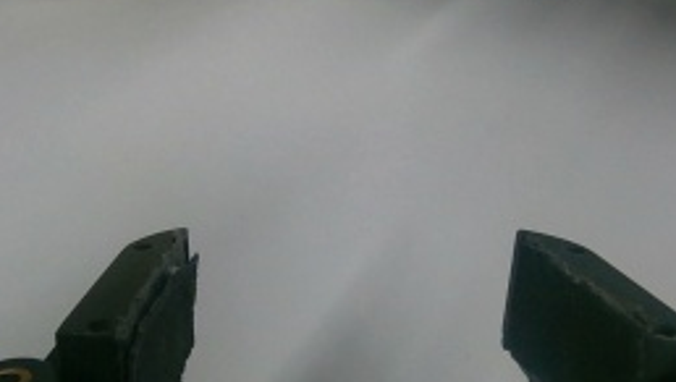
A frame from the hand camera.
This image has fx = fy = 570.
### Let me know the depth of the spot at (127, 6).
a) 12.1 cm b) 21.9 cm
b

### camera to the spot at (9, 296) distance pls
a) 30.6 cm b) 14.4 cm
b

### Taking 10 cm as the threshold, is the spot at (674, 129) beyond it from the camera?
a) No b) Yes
b

